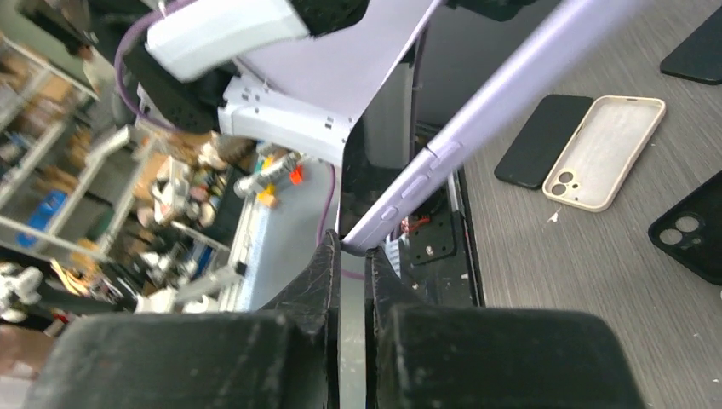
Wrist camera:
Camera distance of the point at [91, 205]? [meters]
3.23 m
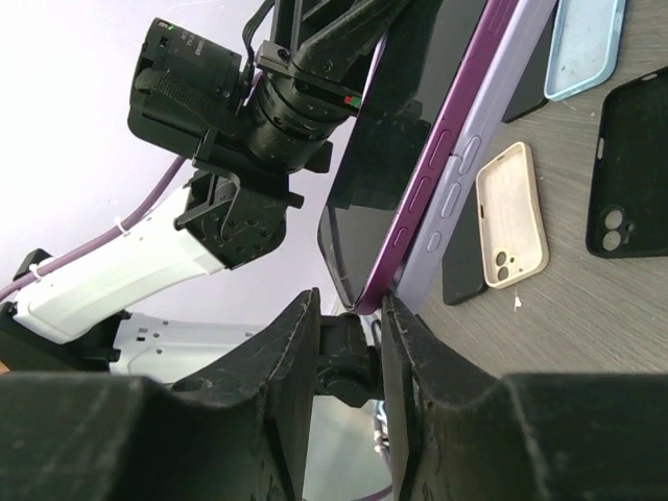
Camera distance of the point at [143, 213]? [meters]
0.38 m
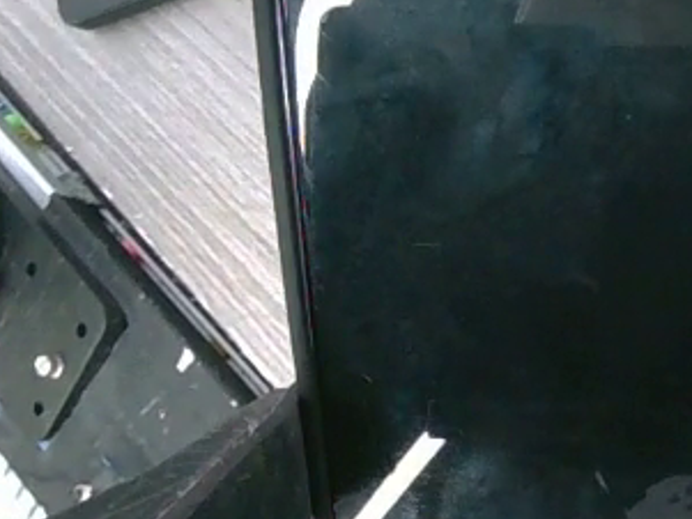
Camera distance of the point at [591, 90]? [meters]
0.12 m
